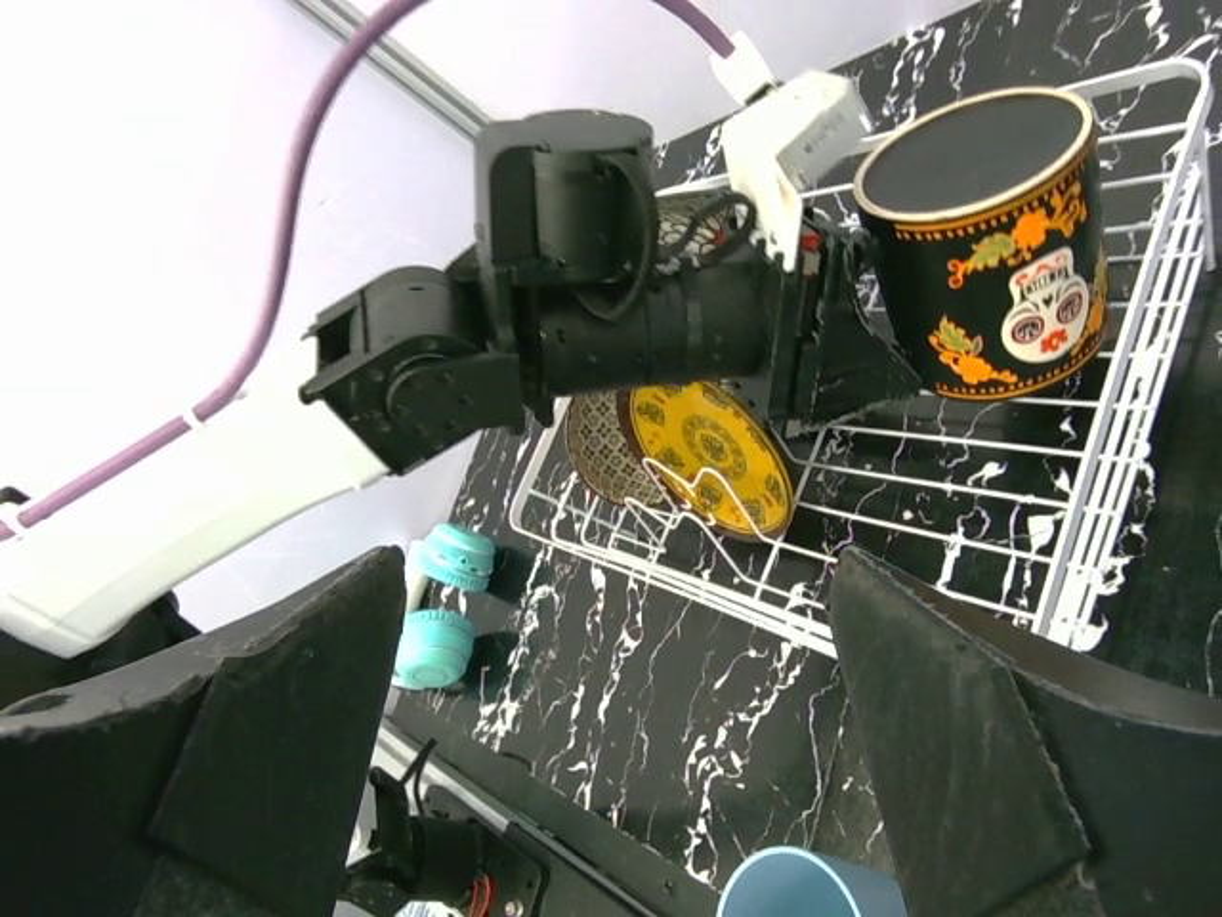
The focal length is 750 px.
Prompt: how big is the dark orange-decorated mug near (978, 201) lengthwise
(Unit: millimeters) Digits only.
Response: 141

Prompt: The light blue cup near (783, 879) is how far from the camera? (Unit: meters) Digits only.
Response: 0.351

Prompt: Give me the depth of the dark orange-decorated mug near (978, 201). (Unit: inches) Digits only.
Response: 12.0

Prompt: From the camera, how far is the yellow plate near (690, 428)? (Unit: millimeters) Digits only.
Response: 526

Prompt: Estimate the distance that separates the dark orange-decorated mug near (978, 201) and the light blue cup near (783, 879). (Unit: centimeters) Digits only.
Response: 31.6

